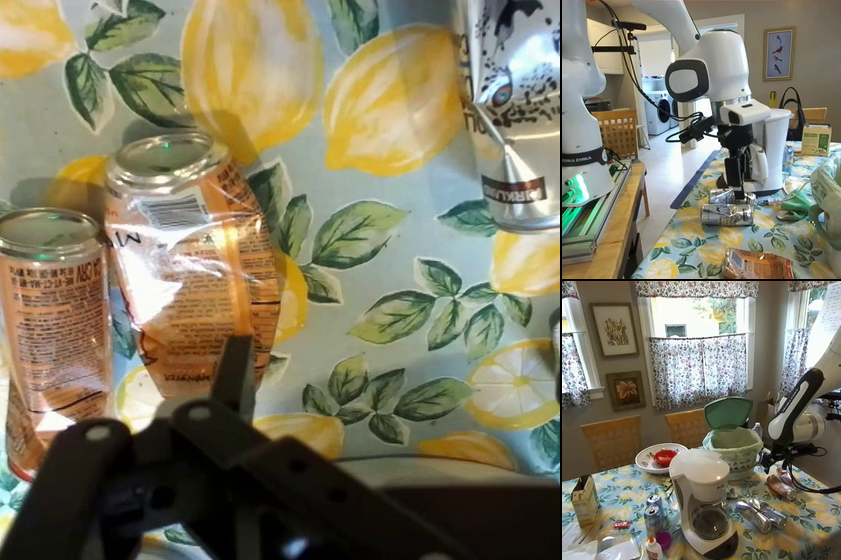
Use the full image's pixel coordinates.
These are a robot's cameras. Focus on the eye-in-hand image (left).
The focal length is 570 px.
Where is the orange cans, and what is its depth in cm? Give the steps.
Pixel: (183, 280)
Edge pixels: (119, 283), (269, 237)
Span in the image = sqrt((269 - 119)**2 + (283 - 237)**2) = 157 px
Real span ~ 8.1 cm
Distance from the camera = focal length * real span / span in the image = 570 * 8.1 / 157 = 29.4 cm
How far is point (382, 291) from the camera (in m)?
0.34
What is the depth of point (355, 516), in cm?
7.9
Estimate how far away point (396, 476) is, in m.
0.39
